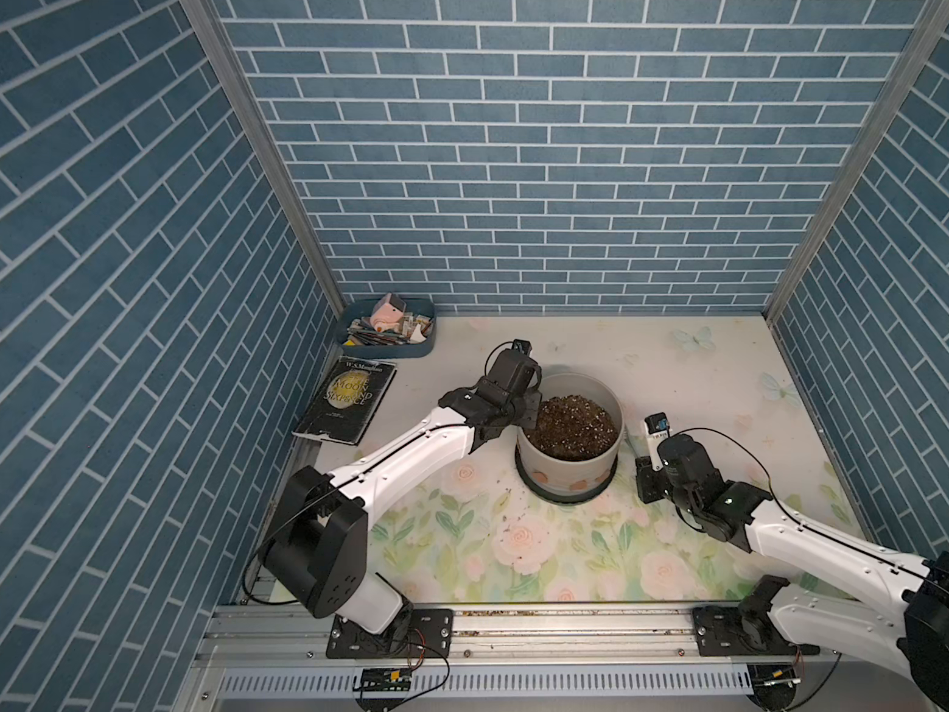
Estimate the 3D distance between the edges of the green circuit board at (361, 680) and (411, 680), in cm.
8.2
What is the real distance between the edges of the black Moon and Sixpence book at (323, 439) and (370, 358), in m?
0.219
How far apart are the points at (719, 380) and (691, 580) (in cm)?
48.6
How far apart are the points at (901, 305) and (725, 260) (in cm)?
40.0
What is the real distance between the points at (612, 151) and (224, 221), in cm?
74.4
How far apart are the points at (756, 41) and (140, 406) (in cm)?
112.6
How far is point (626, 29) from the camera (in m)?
0.756
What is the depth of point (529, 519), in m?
0.882
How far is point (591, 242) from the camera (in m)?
1.087
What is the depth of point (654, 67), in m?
0.800
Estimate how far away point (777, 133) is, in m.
0.898
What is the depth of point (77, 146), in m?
0.545
